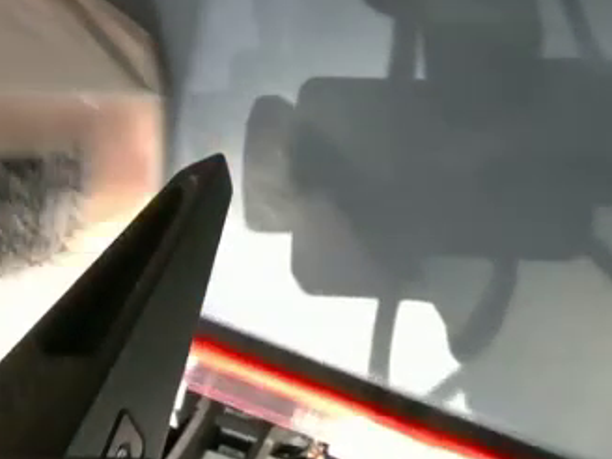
**Question:** How far does the camera sit from the spot at (495, 344)? Tell me briefly.
**Answer:** Around 0.163 m.

**Question:** Taking 0.28 m as the threshold, is the spot at (398, 377) beyond it from the camera?
**Answer:** No.

**Question:** Can you estimate how far the spot at (452, 278) is from the spot at (446, 92)? Tell me briefly.
**Answer:** Around 0.050 m.

